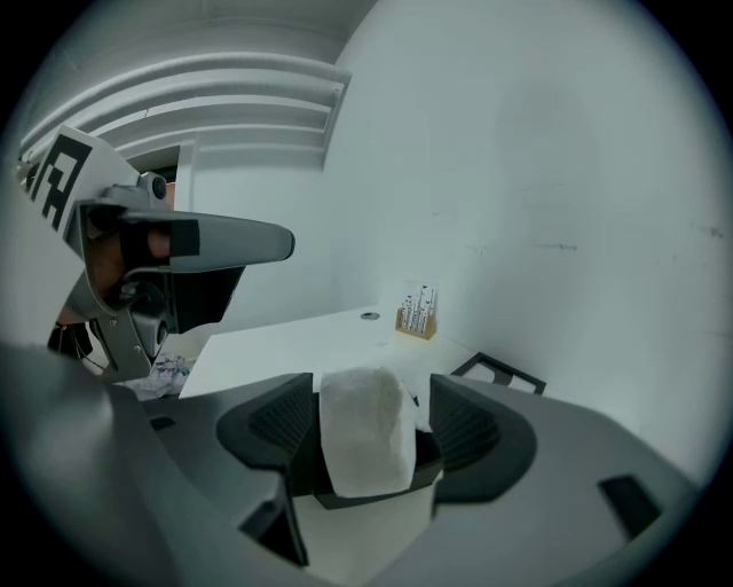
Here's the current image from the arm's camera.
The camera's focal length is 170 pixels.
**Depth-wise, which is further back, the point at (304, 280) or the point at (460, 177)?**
the point at (304, 280)

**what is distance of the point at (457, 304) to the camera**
38.0 centimetres

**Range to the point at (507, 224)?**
25.5 centimetres

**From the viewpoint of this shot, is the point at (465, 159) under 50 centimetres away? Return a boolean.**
true

